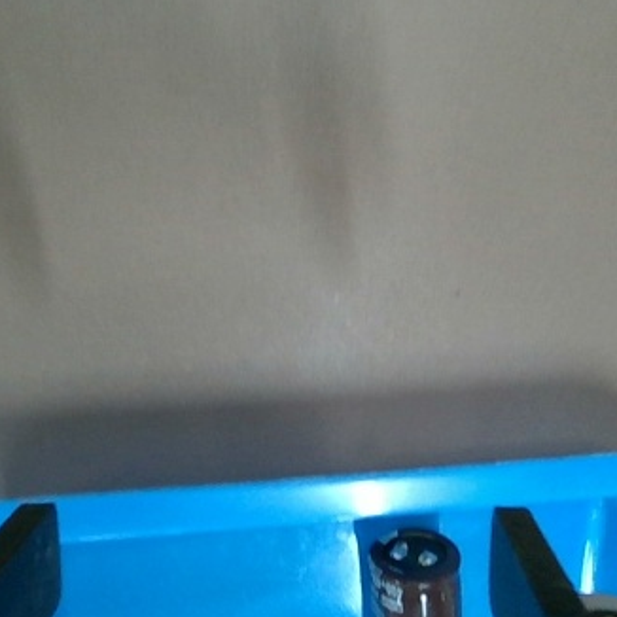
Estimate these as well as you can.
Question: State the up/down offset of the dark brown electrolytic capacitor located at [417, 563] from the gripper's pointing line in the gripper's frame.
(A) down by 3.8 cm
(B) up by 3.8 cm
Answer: A

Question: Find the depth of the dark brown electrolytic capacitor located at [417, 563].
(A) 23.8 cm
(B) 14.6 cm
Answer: A

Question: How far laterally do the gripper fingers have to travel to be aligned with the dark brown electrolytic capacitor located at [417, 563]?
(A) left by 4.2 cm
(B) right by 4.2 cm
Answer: B

